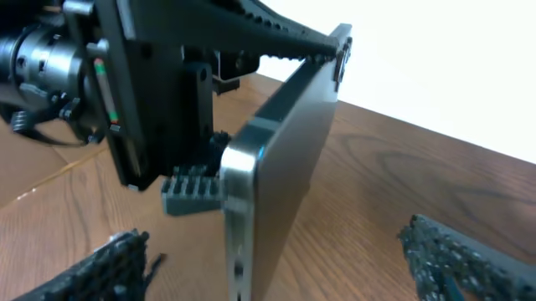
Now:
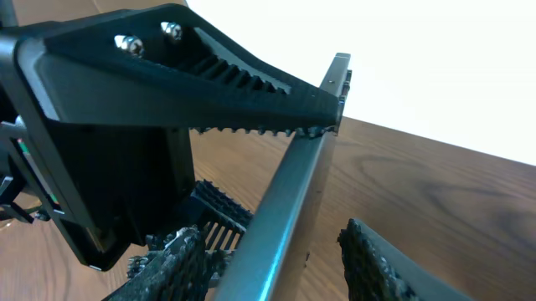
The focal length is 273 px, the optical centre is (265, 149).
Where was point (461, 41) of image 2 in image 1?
[511, 37]
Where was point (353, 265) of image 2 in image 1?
on the gripper
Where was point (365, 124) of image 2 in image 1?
[391, 120]
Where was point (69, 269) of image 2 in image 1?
[87, 235]
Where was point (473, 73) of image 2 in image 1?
[520, 73]
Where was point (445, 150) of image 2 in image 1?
[475, 153]
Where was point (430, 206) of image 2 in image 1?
[454, 209]
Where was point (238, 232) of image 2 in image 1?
hidden
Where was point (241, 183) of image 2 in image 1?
hidden
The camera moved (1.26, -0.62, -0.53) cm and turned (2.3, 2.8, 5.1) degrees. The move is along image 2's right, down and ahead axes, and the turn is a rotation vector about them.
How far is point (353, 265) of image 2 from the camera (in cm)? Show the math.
Match in image 1: it moves with the camera, so can't triangulate
Estimated depth ≈ 8.0 cm
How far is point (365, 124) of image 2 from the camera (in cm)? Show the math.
Match in image 1: (391, 120)
Lens distortion: small
Without the rotation = (391, 120) rotated by (-2.3, -2.8, -5.1) degrees = (372, 121)
Disparity in x = 372 - 365 = 7 px, too small to triangulate
Estimated depth ≈ 54.5 cm
